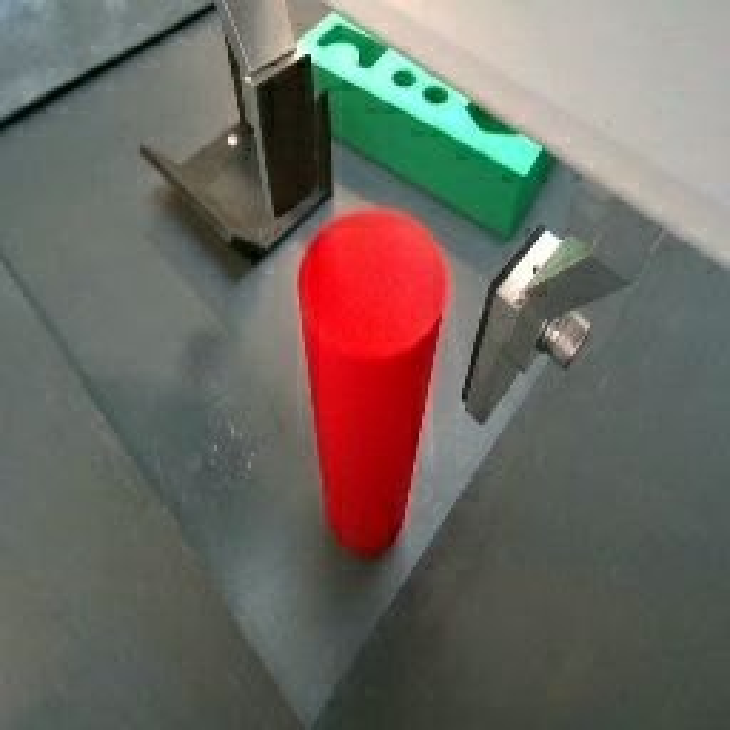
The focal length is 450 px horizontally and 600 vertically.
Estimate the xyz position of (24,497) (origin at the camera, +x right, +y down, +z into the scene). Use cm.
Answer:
(-16.3, 4.9, 21.6)

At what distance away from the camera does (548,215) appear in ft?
1.239

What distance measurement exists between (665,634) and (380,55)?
411 millimetres

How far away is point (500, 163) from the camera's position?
0.332 meters

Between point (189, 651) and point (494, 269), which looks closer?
point (189, 651)

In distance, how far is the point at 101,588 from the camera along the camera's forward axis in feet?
0.671

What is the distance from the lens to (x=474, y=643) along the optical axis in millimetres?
188

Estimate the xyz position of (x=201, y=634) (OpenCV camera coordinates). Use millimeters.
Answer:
(-76, 98, 214)

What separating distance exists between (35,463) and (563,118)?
0.881 ft

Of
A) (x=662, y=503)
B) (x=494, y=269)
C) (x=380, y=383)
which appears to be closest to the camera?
(x=380, y=383)

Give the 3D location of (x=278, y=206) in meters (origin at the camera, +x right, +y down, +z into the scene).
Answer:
(-0.028, -0.042, 0.158)

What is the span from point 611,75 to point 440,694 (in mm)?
177

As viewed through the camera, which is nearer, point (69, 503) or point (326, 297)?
point (326, 297)

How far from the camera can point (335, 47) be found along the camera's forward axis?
1.317 feet

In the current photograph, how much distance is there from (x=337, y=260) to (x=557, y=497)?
0.143m

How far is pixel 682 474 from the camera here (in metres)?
0.180

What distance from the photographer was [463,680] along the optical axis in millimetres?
179

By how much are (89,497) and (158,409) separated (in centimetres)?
7.1

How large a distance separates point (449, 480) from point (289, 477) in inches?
3.90

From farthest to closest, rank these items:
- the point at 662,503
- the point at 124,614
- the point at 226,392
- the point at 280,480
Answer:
the point at 226,392, the point at 280,480, the point at 124,614, the point at 662,503

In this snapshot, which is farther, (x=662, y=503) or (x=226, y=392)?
(x=226, y=392)

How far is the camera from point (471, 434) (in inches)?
11.38

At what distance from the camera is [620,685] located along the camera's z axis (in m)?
0.142
